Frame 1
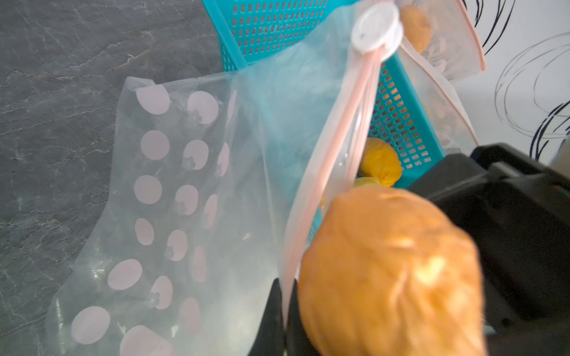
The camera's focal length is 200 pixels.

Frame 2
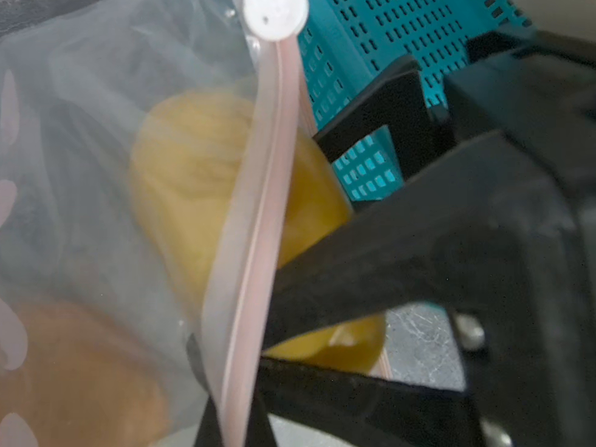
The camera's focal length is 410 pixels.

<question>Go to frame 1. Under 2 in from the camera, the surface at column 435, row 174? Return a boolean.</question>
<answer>False</answer>
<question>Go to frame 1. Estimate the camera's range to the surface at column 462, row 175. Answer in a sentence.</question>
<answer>The surface at column 462, row 175 appears at a camera distance of 3.8 in.</answer>
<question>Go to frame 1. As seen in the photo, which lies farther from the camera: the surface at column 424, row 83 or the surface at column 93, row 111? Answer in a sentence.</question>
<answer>Of the surface at column 424, row 83 and the surface at column 93, row 111, the more distant from the viewpoint is the surface at column 424, row 83.</answer>
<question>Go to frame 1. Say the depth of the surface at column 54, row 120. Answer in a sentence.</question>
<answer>The distance from the camera to the surface at column 54, row 120 comes out to 8.0 in.</answer>
